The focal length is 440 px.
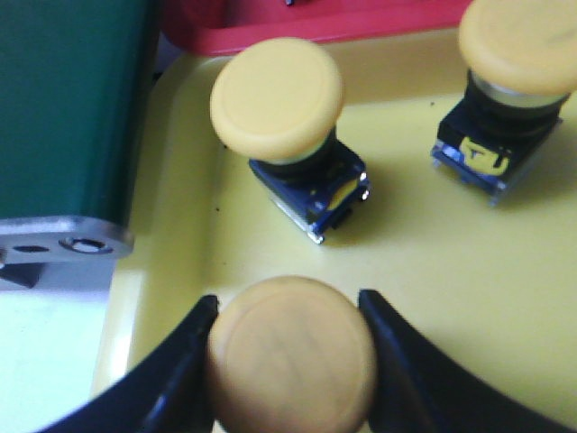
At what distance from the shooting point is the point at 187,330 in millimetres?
93

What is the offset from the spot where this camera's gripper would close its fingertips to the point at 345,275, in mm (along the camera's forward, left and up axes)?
(59, -21, 5)

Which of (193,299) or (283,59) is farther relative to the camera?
(193,299)

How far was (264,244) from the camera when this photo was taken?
0.19 m

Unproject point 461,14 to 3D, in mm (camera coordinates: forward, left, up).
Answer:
(173, -68, 74)

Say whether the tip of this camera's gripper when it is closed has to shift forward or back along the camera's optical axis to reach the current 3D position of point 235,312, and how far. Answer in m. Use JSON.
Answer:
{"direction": "back", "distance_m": 0.025}

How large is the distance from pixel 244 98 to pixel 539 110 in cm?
8.2

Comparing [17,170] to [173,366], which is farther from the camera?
[17,170]

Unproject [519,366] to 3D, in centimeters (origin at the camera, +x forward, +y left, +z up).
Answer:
(14.9, -7.8, -5.3)

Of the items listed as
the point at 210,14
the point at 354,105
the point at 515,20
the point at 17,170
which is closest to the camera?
the point at 515,20

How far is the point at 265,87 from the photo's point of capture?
0.12 m

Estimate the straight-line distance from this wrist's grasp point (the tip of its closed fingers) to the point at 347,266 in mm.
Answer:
64

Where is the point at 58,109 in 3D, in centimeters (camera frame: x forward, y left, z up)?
(14.5, 7.4, 3.1)

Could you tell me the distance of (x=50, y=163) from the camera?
0.14 metres

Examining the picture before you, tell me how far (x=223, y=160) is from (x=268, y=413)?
0.464ft

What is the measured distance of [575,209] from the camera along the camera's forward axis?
0.17m

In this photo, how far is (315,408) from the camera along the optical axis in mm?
83

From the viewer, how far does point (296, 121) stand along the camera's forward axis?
11.6 centimetres

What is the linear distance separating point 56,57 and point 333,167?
4.07 inches

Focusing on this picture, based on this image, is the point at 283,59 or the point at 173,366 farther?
the point at 283,59

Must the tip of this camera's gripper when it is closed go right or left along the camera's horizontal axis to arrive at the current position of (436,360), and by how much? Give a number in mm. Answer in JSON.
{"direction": "right", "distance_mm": 24}

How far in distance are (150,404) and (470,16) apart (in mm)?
120

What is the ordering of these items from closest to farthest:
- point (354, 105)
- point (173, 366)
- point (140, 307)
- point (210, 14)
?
point (173, 366) → point (140, 307) → point (354, 105) → point (210, 14)

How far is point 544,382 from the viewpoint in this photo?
0.479 feet

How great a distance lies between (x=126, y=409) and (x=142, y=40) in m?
0.14

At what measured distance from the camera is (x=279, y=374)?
0.279ft
